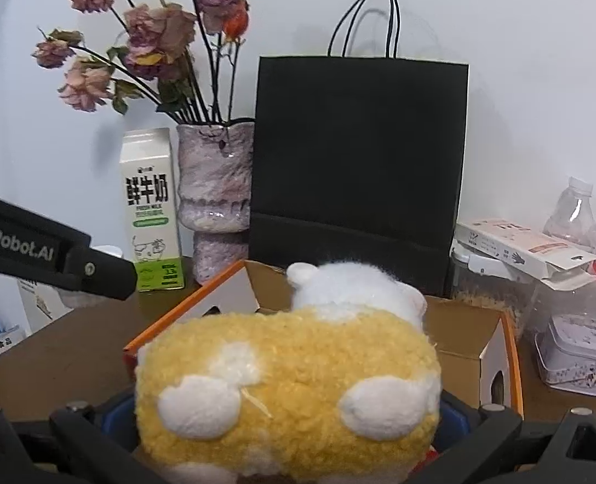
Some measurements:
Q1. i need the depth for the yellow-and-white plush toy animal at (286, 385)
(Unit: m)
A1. 0.091m, roughly.

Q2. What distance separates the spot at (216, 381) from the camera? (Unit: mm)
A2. The spot at (216, 381) sits about 90mm away.

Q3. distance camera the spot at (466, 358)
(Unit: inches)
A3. It's 17.2in away.

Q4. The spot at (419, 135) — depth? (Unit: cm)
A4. I'd say 39.7cm.

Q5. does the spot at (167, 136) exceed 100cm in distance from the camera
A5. no

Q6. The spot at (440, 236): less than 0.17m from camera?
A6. no

